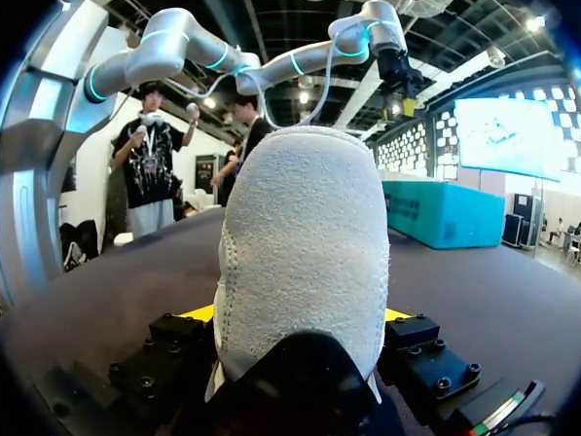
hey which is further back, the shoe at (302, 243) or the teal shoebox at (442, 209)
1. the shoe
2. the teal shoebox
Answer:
2. the teal shoebox
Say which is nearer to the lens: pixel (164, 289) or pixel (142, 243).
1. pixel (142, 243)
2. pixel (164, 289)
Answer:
2. pixel (164, 289)
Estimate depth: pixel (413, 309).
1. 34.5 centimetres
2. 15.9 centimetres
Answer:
2. 15.9 centimetres
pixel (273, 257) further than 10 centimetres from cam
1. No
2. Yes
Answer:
1. No
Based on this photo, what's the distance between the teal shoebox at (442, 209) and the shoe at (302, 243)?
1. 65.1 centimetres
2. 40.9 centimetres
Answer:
2. 40.9 centimetres
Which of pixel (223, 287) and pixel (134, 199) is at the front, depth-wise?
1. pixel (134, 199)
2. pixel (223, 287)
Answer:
2. pixel (223, 287)
